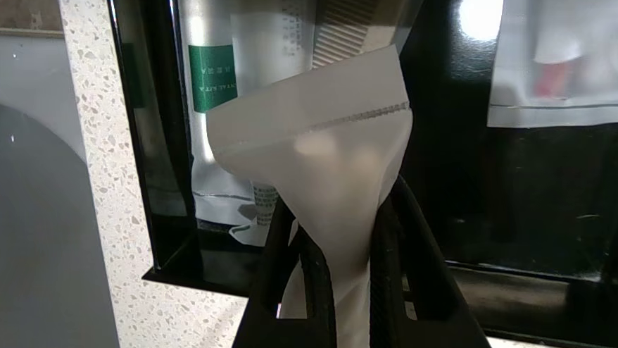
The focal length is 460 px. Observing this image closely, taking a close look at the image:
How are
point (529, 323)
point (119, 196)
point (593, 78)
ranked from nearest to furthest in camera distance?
1. point (593, 78)
2. point (529, 323)
3. point (119, 196)

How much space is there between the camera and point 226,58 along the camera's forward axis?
0.628 feet

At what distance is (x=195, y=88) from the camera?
19.7cm

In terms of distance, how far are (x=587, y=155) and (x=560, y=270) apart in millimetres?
54

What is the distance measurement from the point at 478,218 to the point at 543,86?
63 millimetres

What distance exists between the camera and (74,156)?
0.614 m

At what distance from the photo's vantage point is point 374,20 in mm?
177

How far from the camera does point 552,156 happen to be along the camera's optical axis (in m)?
0.185

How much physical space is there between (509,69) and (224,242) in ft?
0.490

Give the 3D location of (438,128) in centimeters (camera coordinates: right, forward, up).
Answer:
(5.3, 19.2, 1.9)

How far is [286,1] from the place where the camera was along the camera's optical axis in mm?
170

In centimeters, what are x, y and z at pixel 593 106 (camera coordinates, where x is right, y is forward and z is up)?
(9.6, 15.7, 2.3)

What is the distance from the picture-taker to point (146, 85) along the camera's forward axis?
7.72 inches

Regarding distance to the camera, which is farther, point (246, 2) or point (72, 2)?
point (72, 2)

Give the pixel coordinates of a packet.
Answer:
(332, 153)

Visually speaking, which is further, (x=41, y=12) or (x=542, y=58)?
(x=41, y=12)

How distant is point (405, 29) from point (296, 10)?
0.042 metres

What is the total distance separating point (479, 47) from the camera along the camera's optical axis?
176mm
